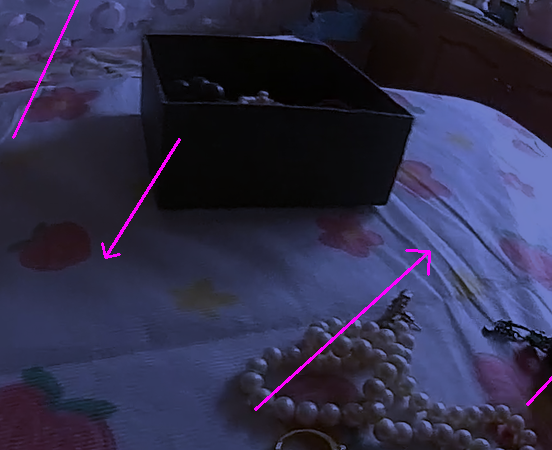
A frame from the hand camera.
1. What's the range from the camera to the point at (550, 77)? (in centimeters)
130.4cm.
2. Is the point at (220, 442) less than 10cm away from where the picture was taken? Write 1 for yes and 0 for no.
0
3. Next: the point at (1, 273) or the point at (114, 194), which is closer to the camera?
The point at (1, 273).
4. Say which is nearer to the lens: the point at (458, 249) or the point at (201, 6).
The point at (458, 249).
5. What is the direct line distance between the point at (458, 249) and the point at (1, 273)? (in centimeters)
23.0cm.
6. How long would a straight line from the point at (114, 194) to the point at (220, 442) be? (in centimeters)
14.7cm.
